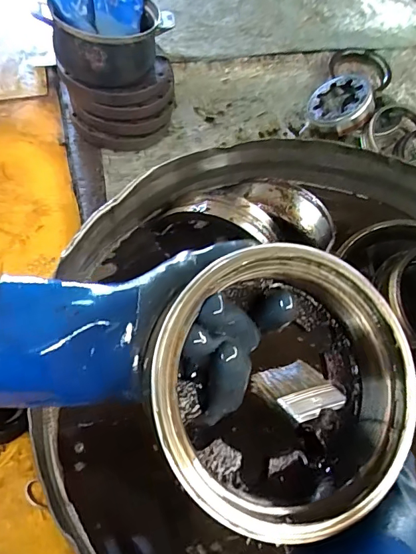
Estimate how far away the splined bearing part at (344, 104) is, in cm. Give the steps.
Endpoints: (307, 104), (374, 104)
Real span ≈ 18.0 cm
Span in the image = 374 - 307 = 67 px
Focal length ≈ 440 px
Distance = focal length · real span / span in the image = 440 · 18.0 / 67 = 118.2 cm
